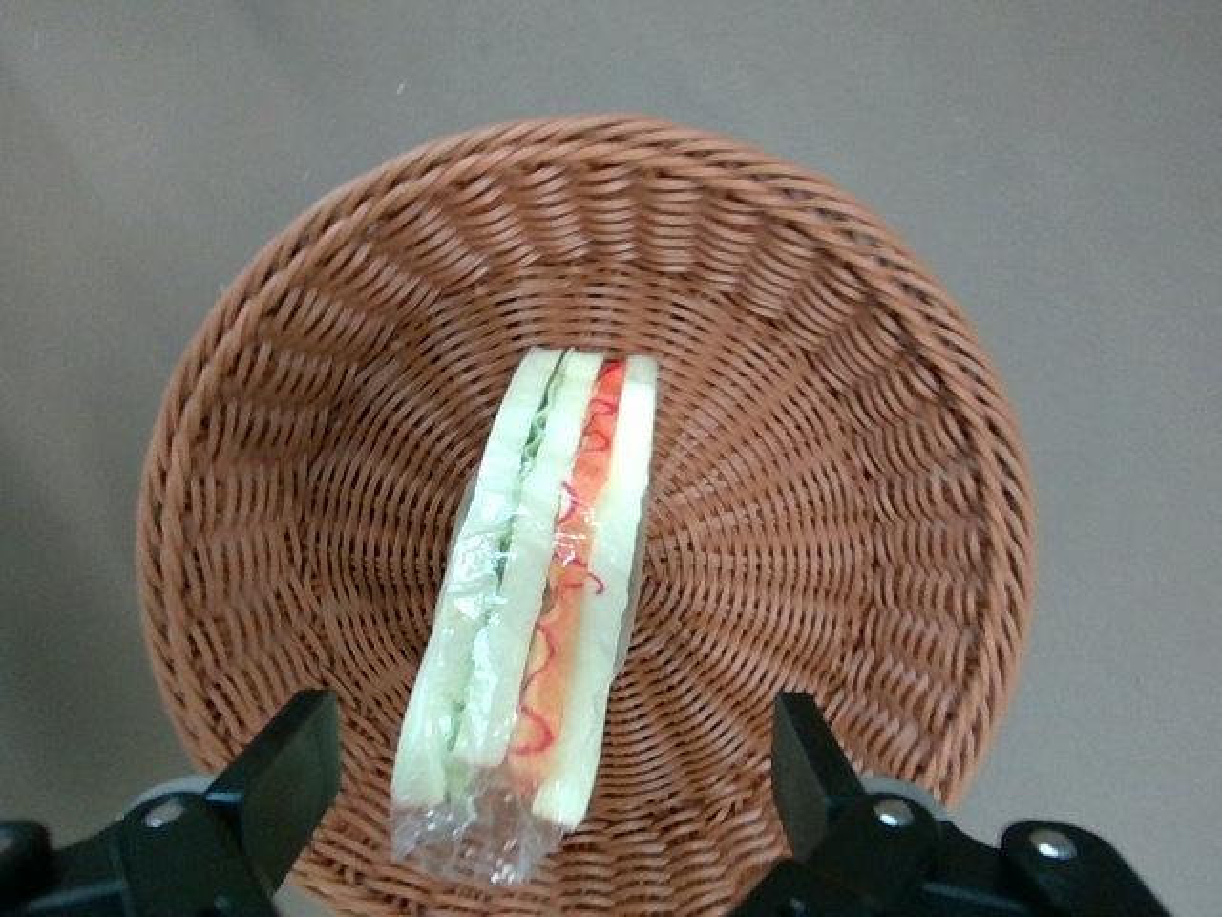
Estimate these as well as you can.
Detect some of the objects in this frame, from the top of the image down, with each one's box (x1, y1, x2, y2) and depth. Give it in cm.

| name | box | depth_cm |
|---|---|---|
| brown wicker basket | [137, 117, 1033, 915] | 28.2 |
| wrapped sandwich | [391, 350, 657, 881] | 17.4 |

